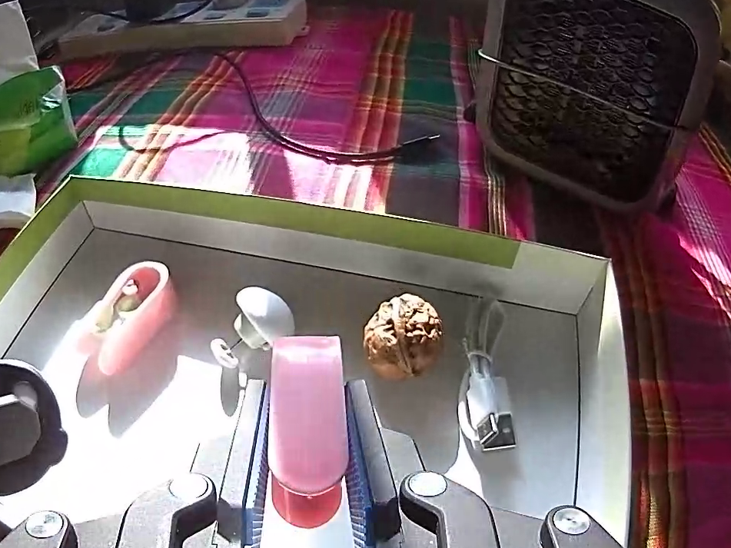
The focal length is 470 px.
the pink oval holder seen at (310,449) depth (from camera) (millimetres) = 98
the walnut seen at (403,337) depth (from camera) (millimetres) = 150
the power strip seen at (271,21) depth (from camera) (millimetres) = 354
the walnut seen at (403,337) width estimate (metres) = 0.027
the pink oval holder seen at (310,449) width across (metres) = 0.017
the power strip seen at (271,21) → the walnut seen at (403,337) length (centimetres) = 31.4
